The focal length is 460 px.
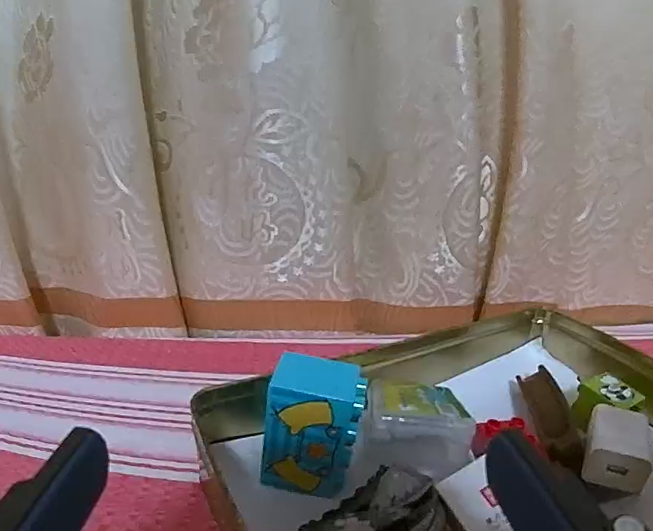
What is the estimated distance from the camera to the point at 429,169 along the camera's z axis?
14.42 inches

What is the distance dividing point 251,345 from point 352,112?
0.695 feet

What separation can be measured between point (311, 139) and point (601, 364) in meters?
0.282

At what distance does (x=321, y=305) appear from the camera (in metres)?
0.399

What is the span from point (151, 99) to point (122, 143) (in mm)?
47

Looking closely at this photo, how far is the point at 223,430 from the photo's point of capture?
0.235 metres

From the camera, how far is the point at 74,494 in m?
0.078

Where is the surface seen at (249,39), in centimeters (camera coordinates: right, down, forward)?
(-5.6, -17.4, 31.6)

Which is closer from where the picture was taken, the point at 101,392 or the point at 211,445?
the point at 211,445

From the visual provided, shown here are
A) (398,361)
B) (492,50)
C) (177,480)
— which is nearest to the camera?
(177,480)

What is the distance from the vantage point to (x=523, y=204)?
36.5 centimetres

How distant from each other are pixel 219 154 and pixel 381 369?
208 mm

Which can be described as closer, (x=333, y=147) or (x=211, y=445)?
(x=211, y=445)

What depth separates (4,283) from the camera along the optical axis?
35.6cm

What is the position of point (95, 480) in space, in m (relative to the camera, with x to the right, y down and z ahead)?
(-0.053, 0.050, 0.088)

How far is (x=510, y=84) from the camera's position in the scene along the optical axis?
336 mm

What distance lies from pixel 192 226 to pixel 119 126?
105 mm

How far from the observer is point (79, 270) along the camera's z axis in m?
0.376

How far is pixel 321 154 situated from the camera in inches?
13.80

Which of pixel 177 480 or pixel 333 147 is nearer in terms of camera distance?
pixel 177 480

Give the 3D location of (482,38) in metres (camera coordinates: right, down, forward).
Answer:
(0.130, -0.188, 0.329)

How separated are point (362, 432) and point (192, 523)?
98 millimetres

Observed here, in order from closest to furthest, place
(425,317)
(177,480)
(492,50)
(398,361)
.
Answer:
(177,480) → (398,361) → (492,50) → (425,317)
